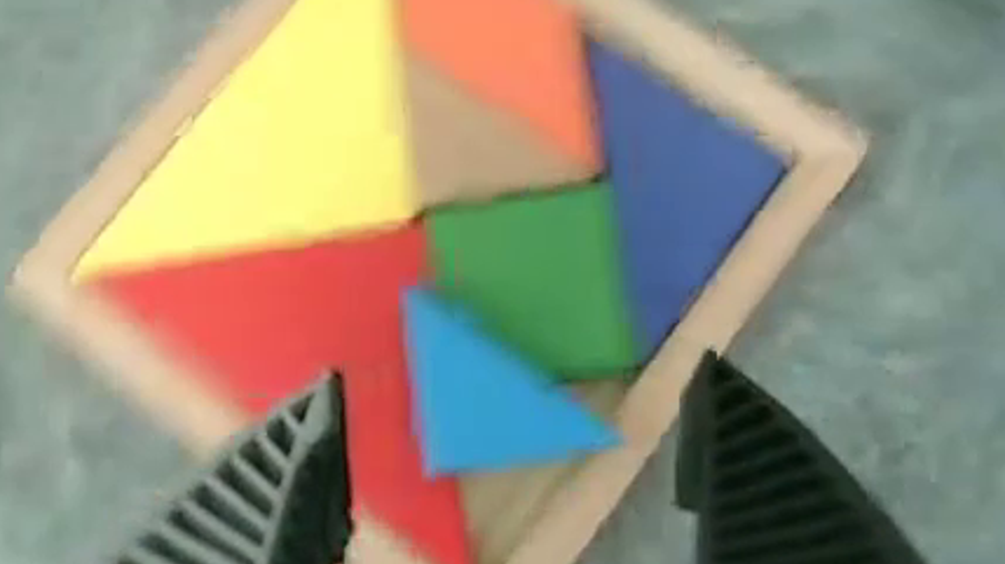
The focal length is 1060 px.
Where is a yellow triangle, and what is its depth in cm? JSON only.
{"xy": [296, 155], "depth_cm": 20.8}
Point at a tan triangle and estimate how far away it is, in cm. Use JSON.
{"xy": [472, 153], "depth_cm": 20.5}
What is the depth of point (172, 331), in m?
0.205
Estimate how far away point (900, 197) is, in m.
0.195
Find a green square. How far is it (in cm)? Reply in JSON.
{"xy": [530, 260], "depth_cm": 20.1}
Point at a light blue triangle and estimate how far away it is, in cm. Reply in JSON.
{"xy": [493, 413], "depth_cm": 19.0}
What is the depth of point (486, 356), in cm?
19.2
